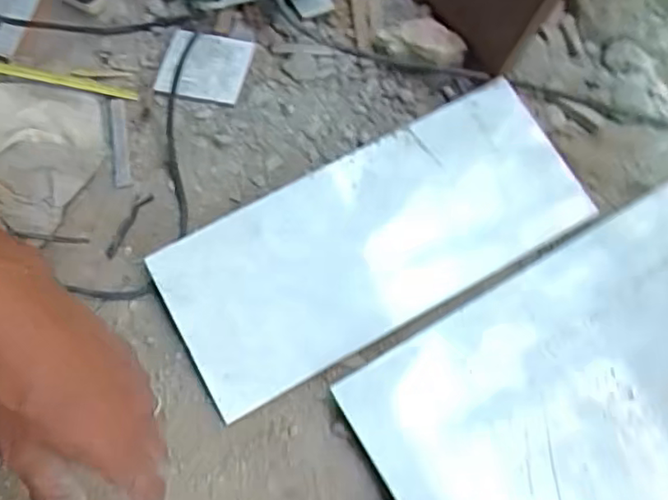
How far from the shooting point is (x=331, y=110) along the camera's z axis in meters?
0.648

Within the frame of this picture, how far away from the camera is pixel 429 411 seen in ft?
1.656

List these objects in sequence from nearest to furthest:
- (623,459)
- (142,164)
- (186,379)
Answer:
1. (623,459)
2. (186,379)
3. (142,164)

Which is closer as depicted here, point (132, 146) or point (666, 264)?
point (666, 264)

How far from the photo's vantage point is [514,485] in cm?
48.0

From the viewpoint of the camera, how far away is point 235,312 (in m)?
0.537

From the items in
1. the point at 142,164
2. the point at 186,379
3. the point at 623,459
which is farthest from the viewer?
the point at 142,164

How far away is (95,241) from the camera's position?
1.906 ft

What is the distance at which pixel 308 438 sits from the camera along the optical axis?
512 mm

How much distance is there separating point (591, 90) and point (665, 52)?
0.276 m

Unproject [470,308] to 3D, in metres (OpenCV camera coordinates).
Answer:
(0.121, 0.052, 0.541)

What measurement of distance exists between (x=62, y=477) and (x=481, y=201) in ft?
1.403

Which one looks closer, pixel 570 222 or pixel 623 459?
pixel 623 459

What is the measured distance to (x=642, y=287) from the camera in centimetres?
55.5

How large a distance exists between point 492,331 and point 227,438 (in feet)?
0.807

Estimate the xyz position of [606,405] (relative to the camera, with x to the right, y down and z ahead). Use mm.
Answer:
(228, 130, 507)

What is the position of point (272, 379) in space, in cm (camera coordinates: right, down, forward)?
(-5.3, 11.2, 52.3)

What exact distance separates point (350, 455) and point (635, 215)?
35.1 centimetres

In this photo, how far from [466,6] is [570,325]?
34.9 cm

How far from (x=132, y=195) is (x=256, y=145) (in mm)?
133

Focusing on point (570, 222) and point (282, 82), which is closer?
point (570, 222)

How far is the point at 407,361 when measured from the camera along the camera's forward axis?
0.517m

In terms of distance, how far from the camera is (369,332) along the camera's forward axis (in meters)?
0.542
